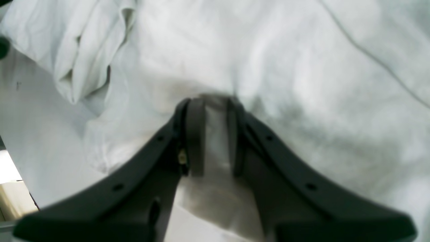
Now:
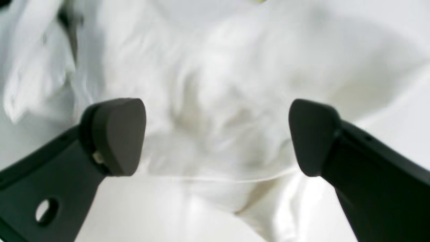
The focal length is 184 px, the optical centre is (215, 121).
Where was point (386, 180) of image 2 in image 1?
on the gripper
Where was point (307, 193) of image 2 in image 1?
out of view
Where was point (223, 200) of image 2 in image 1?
out of view
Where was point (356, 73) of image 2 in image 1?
out of view
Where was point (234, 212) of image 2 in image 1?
out of view
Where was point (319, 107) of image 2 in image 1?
on the gripper
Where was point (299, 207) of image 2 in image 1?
out of view
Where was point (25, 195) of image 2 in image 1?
on the gripper
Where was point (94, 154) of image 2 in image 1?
on the gripper
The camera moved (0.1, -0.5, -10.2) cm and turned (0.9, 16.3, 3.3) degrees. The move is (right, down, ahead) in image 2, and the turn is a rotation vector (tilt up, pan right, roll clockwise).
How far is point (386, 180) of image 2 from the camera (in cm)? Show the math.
Match in image 1: it moves with the camera, so can't triangulate
Depth by eye ≈ 5.0 cm
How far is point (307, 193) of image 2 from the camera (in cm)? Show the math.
Match in image 1: out of view, so can't triangulate
Depth by eye ≈ 18.7 cm
